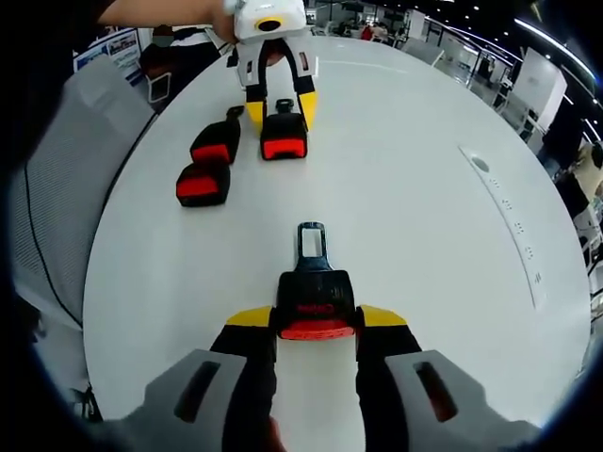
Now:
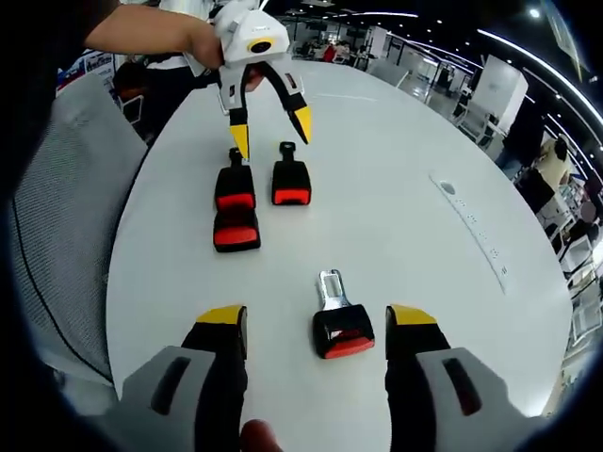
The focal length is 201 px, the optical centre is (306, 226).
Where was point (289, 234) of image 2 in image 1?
[267, 189]
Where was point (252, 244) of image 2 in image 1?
[216, 196]
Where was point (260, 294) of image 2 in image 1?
[216, 253]
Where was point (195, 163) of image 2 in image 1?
[196, 124]
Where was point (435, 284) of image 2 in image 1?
[451, 277]
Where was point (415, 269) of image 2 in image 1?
[425, 252]
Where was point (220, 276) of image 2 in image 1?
[183, 230]
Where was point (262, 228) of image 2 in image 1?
[239, 182]
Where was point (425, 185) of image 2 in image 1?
[453, 157]
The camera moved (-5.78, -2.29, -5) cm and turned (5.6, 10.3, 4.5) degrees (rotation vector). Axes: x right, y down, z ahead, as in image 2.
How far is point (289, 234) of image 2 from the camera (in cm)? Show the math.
In image 1: (267, 189)
Lens distortion: small
With the camera's turn undone = (267, 189) rotated by (-5.6, -10.3, -4.5) degrees = (226, 212)
Parallax in x = 226 - 289 = -63 px
Pixels from centre = 226 - 306 = -80 px
Depth = (focal length · move right - pixels from centre · move ahead) / parallax = (201 · (-5.78) - (-80) · (-5)) / (-63) = (-1161.78 - 400) / (-63) = -1561.78 / (-63) = 24.8 cm
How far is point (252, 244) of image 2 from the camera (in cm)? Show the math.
In image 1: (216, 196)
Lens distortion: too large to triangulate
Estimated depth ≈ 20.8 cm
